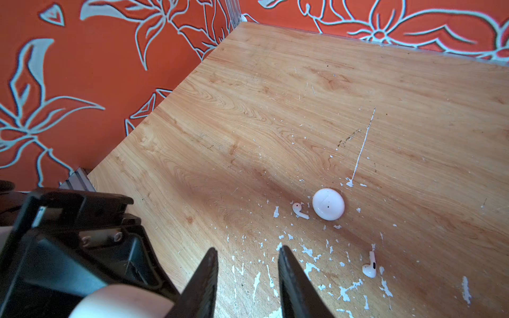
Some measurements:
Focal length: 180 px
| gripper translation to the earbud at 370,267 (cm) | right: 17.4, down: 16.0 and forward: 9.3 |
